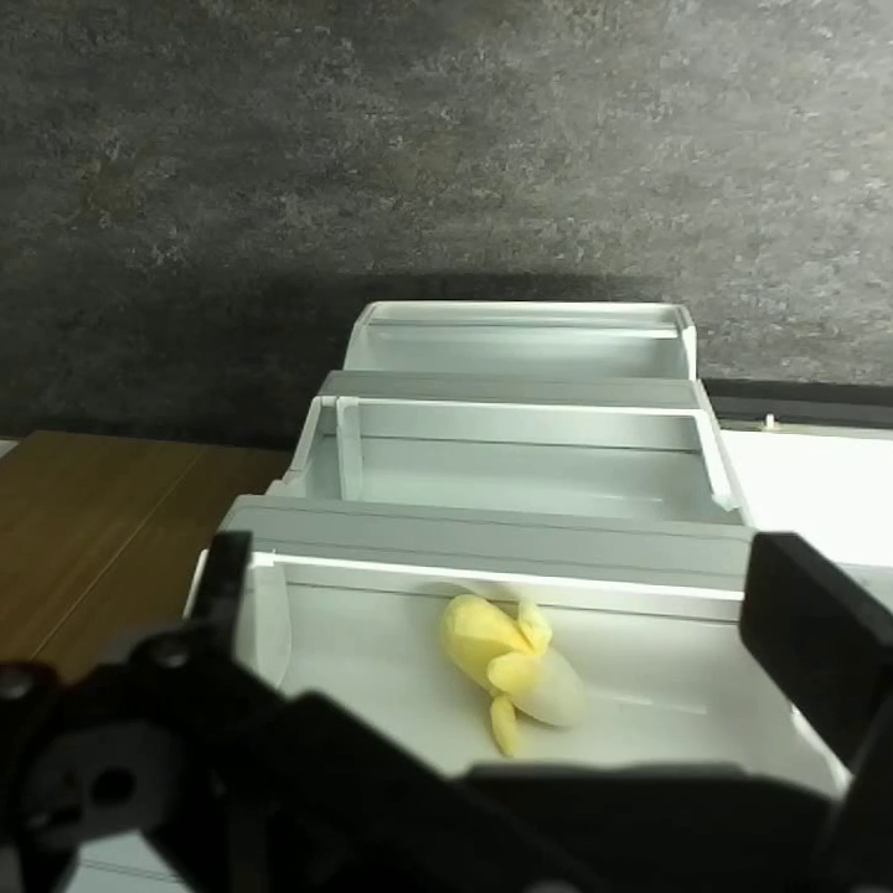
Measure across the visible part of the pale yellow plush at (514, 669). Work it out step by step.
True span ≈ 10.8 cm
Opposite edges: (475, 596), (543, 721)
Apparent span = √((543 - 475)² + (721 - 596)²) = 142 px
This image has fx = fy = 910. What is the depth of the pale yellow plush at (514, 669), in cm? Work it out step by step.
Depth = focal length × true span / apparent span = 910 × 10.8 / 142 = 69.2 cm
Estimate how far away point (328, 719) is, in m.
0.096
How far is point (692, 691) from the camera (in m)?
0.699
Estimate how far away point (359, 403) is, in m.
1.019
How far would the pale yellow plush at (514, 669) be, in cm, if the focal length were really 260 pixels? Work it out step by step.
Depth = focal length × true span / apparent span = 260 × 10.8 / 142 = 19.8 cm
